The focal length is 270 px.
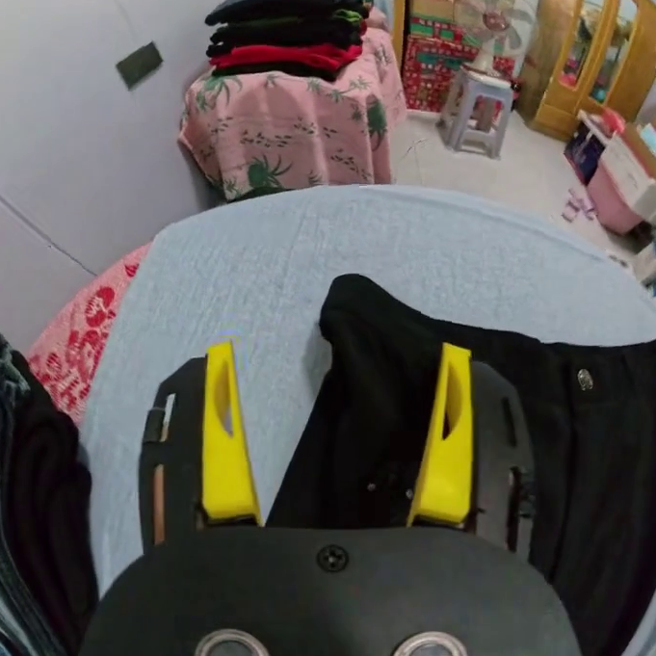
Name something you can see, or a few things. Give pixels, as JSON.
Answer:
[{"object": "pink floral cloth", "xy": [290, 136]}, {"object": "white stool", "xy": [462, 105]}]

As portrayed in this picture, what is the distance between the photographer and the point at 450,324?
0.611 ft

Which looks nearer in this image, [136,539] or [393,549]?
[393,549]

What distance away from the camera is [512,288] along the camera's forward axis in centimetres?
19.3

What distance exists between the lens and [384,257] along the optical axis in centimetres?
21.0

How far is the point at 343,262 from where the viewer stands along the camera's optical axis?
8.31 inches

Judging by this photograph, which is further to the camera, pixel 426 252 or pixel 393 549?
pixel 426 252

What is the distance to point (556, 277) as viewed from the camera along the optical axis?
0.19 meters

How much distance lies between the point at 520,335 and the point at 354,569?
202 millimetres

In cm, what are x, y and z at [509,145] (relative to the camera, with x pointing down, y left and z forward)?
(-136.0, -130.9, 147.5)

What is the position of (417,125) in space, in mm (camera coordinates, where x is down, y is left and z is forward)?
(-1455, -629, 1585)

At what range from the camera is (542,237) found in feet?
0.69

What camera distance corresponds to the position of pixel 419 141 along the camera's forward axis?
1500mm

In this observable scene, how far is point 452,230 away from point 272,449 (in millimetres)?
226

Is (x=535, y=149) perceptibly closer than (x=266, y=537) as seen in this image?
No

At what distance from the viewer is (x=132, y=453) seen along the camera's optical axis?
169mm

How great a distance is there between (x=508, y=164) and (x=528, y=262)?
6.130 ft

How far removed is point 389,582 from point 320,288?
18.6 cm
